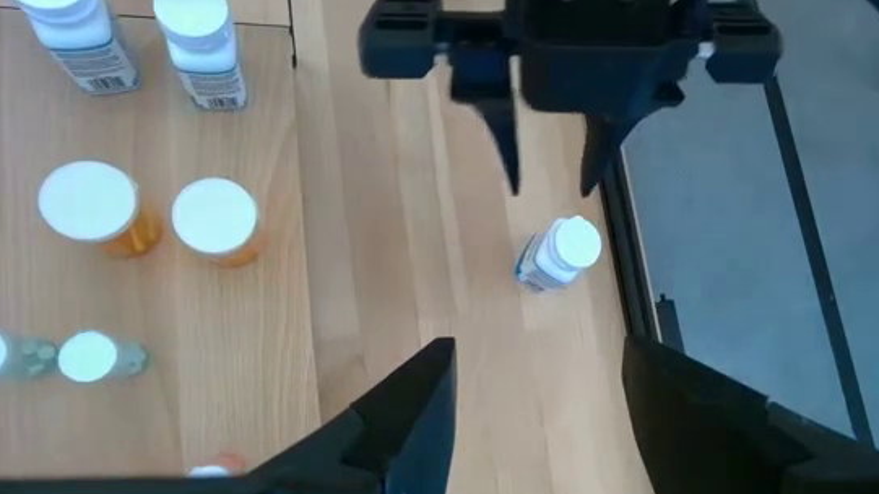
Is nudging the white cap at column 90, row 194 to the right in the camera frame the way to close the gap between it and the gripper?
=> yes
If a grasp were aimed at the exact centre of this view, on which side of the white bottle at column 179, row 18 would the gripper close, left or right?
=> right
